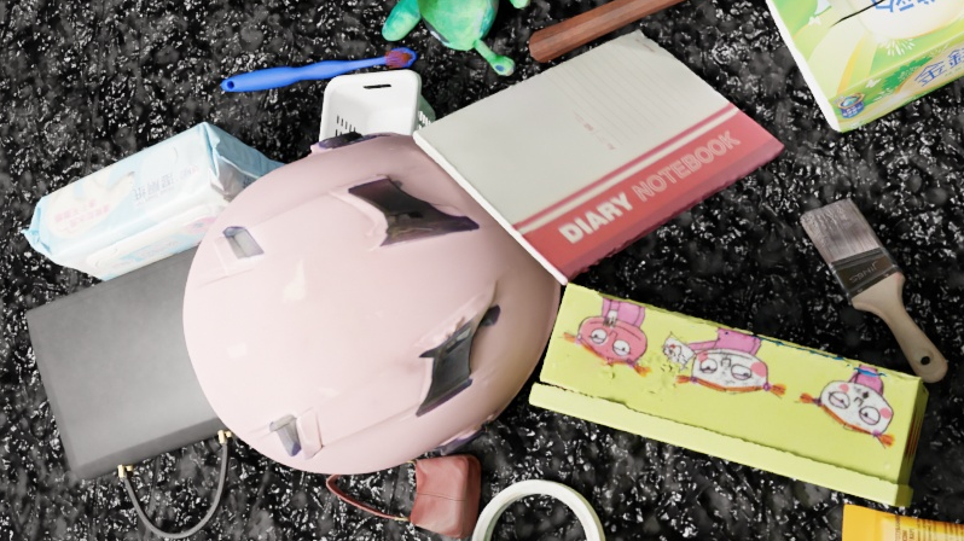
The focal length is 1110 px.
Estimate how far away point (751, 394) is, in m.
0.637
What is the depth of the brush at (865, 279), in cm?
70.0
